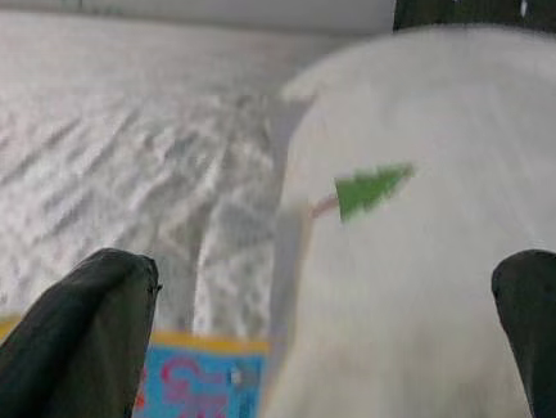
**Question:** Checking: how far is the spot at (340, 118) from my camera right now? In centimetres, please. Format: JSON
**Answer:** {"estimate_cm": 37.0}

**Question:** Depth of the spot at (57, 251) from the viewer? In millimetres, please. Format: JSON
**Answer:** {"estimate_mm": 432}

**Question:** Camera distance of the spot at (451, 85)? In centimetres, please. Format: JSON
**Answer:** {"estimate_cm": 34.1}

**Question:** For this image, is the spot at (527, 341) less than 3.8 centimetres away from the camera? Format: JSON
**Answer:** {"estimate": false}

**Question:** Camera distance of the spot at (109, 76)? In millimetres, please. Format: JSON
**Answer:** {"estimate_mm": 876}

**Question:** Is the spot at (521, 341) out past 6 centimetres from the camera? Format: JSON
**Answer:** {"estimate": true}

